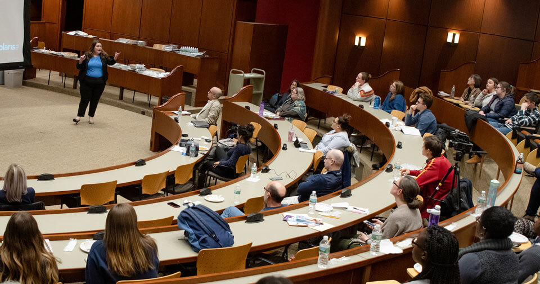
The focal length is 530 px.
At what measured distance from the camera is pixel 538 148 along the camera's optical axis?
6.89m

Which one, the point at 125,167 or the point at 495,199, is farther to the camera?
the point at 125,167

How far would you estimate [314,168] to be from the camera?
7094 mm

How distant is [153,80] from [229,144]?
4.23 m

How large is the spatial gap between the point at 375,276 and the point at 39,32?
14089mm

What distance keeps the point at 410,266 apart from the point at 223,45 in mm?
9927

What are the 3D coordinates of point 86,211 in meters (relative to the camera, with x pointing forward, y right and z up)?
(4.51, -1.56, -0.59)

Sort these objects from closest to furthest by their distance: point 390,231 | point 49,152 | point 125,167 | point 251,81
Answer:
point 390,231, point 125,167, point 49,152, point 251,81

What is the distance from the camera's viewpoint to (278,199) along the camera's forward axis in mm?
4879

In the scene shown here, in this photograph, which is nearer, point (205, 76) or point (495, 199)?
point (495, 199)

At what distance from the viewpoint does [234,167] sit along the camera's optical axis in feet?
22.8

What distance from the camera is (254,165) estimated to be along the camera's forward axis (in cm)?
602

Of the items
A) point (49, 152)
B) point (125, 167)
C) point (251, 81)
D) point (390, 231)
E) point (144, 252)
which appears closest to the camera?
point (144, 252)

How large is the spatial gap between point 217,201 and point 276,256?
784 millimetres

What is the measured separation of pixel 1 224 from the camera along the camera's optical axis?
4.02 m

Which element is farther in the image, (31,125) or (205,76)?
(205,76)

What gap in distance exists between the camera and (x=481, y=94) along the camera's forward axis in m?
9.45

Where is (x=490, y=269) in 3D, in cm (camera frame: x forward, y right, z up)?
(309, 129, -74)

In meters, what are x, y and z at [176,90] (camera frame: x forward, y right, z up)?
(11.53, -2.04, 1.12)

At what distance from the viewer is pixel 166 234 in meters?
3.99

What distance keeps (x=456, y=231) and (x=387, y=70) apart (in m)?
9.03

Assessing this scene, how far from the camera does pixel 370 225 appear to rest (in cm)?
426

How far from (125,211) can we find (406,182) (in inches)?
88.1
